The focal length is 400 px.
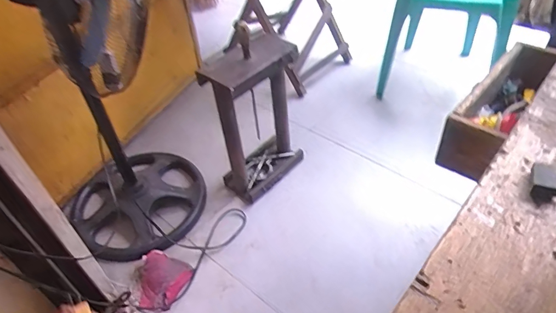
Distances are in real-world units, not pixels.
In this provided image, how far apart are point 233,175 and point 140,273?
1.280 ft

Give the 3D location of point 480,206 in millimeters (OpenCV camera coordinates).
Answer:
(219, 54, 437)

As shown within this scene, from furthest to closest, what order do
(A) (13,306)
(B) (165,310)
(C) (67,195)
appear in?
(C) (67,195) → (B) (165,310) → (A) (13,306)

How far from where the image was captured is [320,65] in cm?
165.9

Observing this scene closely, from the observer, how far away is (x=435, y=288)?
1.241 ft

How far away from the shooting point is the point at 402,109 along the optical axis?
157.8cm

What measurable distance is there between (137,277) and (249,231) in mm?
337

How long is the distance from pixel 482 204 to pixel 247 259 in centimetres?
82.6

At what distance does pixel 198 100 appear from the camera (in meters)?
1.641

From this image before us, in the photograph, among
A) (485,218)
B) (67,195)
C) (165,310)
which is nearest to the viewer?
(485,218)

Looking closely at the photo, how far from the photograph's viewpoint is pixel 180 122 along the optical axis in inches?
63.66

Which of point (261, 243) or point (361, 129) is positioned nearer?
point (261, 243)

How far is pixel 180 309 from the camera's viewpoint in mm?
1067

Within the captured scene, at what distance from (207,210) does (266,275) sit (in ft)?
0.965

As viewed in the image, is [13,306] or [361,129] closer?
[13,306]

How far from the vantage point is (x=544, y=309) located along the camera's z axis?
35.7 cm

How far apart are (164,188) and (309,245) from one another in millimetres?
524

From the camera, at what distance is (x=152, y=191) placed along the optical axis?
4.282ft

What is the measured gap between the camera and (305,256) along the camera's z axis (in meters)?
1.136

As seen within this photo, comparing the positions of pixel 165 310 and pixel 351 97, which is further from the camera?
pixel 351 97

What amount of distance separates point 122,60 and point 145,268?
568 mm

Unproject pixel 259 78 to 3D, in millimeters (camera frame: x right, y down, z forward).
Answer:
(-47, -198, 1032)

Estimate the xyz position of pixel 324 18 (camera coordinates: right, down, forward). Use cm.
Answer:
(18.9, -55.5, 162.9)
